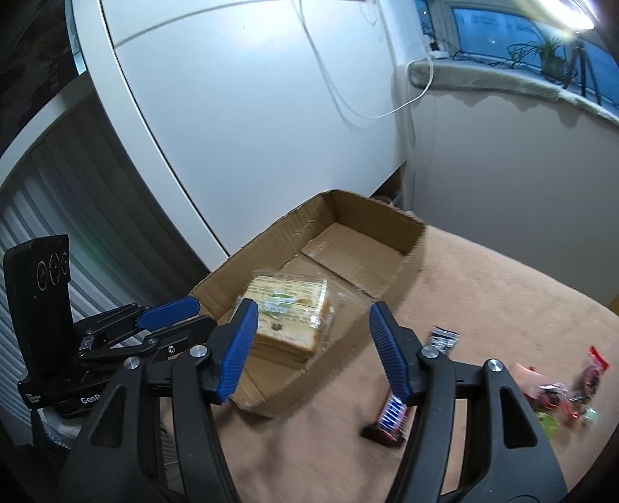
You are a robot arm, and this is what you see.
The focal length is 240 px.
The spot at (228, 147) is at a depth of 313 millimetres.
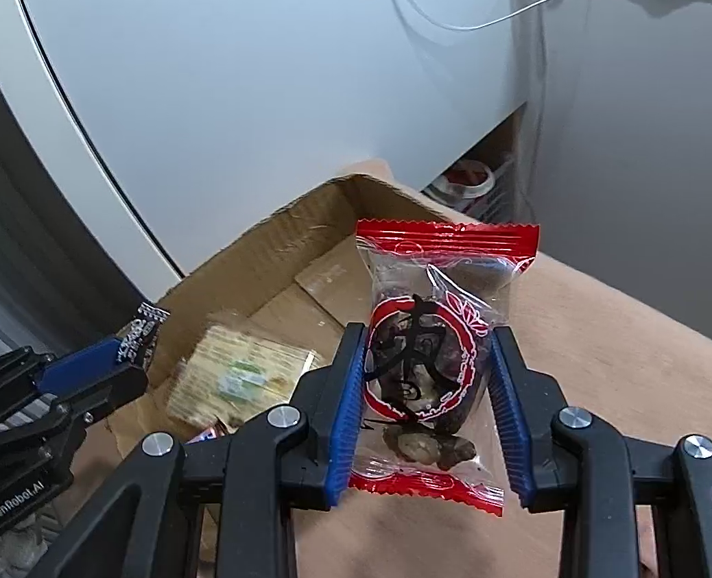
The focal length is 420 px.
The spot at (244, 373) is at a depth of 260 millimetres.
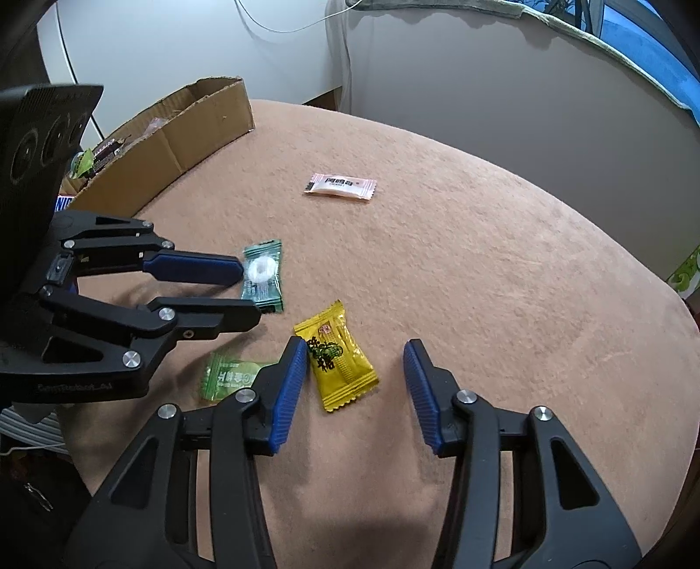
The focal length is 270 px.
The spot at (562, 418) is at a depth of 95 millimetres.
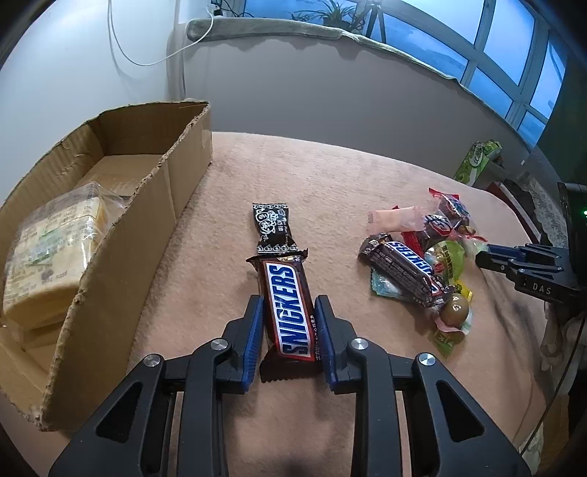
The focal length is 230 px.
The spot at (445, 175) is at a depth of 769 millimetres.
